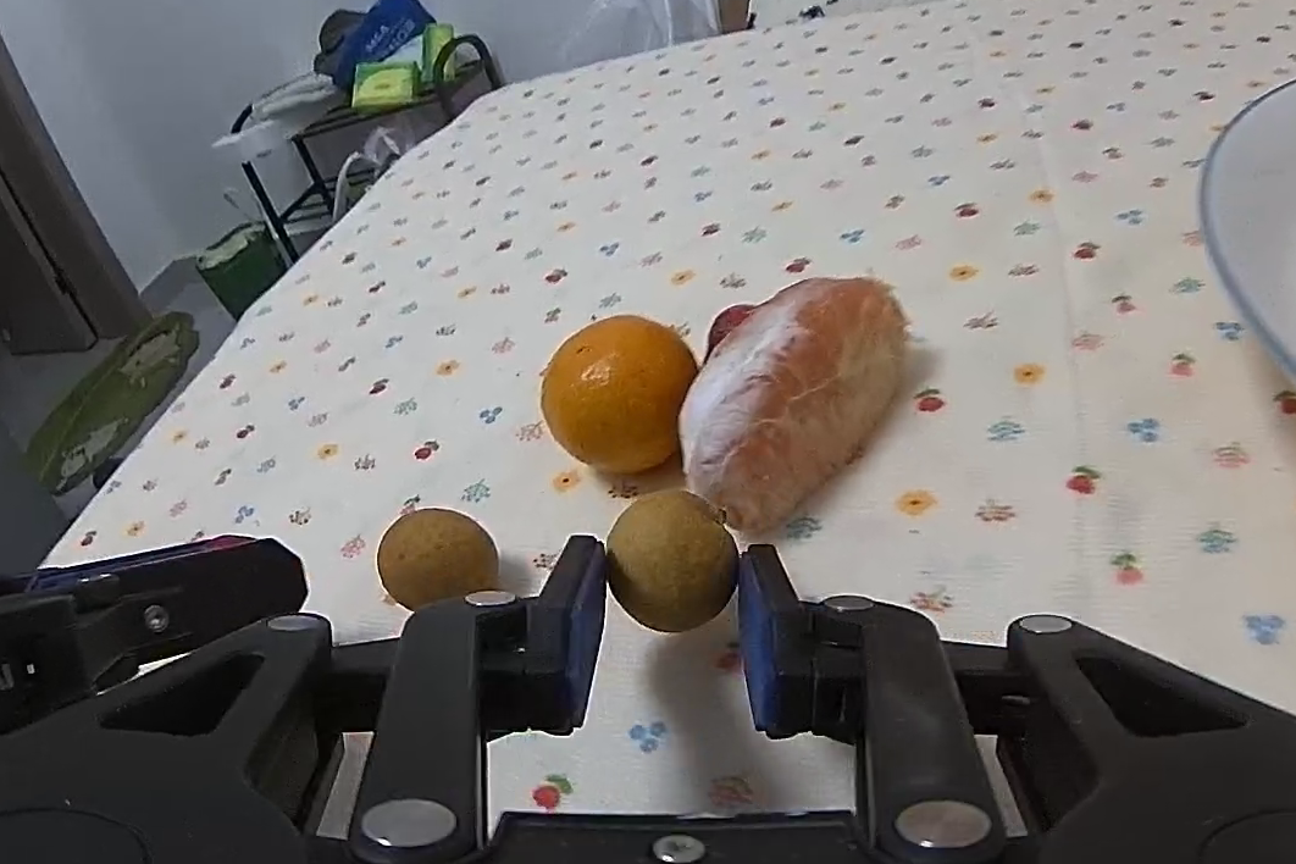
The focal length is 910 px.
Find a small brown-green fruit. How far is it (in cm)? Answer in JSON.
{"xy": [668, 553], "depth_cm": 13.7}
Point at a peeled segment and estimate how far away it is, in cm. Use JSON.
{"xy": [797, 388], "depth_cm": 19.3}
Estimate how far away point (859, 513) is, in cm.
19.6
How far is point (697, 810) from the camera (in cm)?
15.0
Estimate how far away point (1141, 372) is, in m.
0.201
